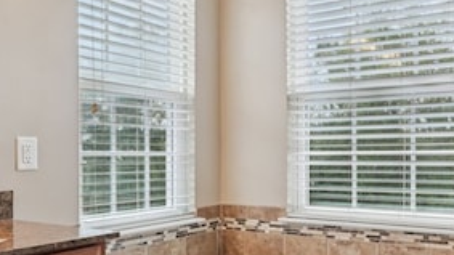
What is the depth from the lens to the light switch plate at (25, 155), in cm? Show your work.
Edges: (26, 136), (26, 171)
True span across the line of sight ≈ 13.5 cm
Apparent span = 171 - 136 = 35 px
Focal length ≈ 510 px
Distance from the camera = focal length × true span / apparent span = 510 × 13.5 / 35 = 196.7 cm
